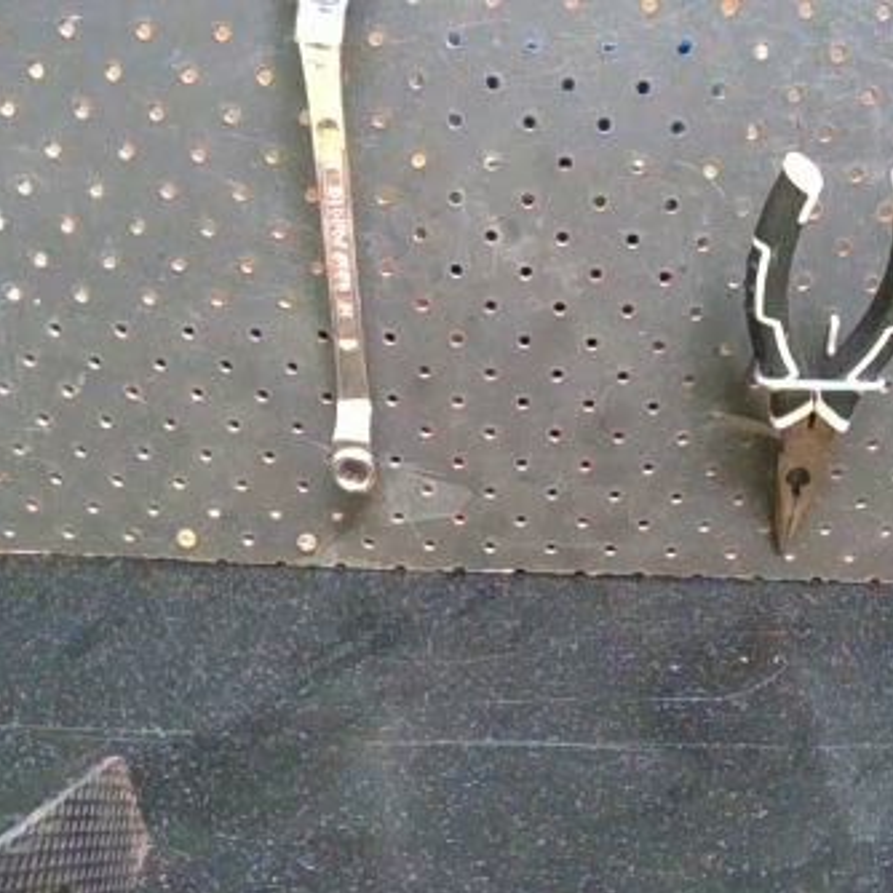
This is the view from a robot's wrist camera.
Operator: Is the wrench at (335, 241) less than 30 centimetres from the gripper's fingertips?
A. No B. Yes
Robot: B
